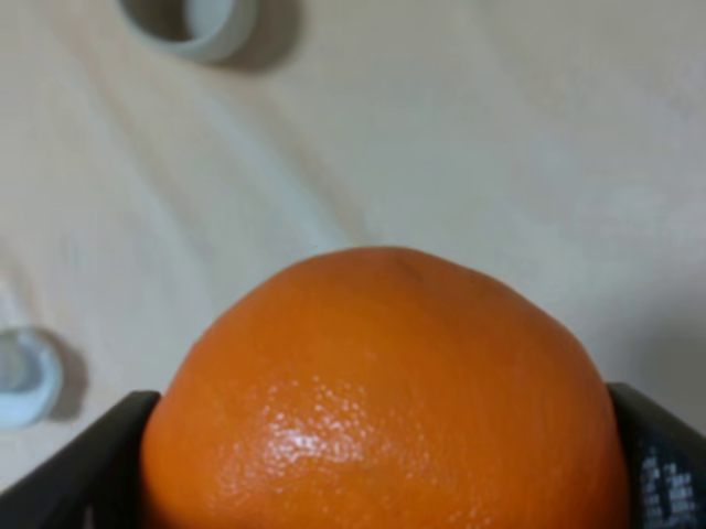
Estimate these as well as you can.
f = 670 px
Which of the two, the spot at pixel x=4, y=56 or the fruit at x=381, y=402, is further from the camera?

the spot at pixel x=4, y=56

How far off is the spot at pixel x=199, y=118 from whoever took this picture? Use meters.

around 0.322 meters

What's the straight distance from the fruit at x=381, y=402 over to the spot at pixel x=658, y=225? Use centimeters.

around 26.9 centimeters

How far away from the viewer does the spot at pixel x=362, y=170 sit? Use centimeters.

around 31.8 centimeters

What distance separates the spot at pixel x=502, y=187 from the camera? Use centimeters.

around 31.3 centimeters

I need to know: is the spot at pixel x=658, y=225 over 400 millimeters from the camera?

nope

